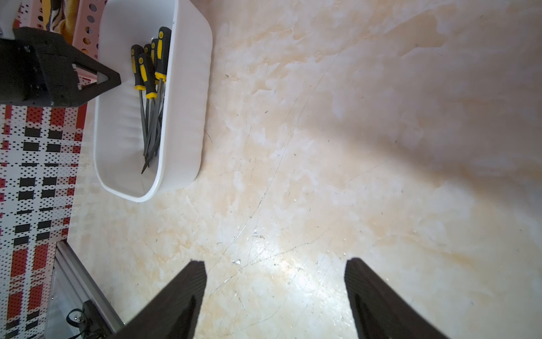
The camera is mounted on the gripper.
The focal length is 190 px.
[request] Give the distance from the end effector fingertips to the white storage box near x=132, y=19. [cm] Leave out the unit.
[reply] 36.3
